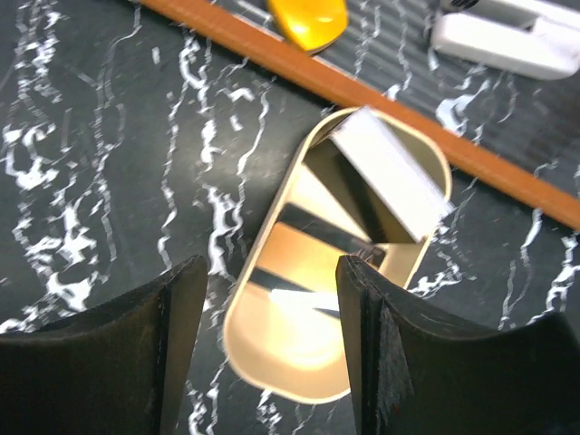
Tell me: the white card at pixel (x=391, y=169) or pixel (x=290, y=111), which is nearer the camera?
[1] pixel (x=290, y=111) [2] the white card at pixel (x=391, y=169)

2

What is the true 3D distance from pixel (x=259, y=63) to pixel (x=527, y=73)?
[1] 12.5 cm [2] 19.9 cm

2

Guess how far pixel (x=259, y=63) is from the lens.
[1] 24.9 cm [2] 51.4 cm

1

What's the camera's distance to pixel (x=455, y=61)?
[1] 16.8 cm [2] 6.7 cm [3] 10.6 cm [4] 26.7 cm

4

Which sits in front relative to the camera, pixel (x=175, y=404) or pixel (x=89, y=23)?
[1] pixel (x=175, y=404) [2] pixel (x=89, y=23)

1

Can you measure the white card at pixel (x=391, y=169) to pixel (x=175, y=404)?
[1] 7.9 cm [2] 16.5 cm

2

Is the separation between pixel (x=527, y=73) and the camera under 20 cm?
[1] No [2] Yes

1

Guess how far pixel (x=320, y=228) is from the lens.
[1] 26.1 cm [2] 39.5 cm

1

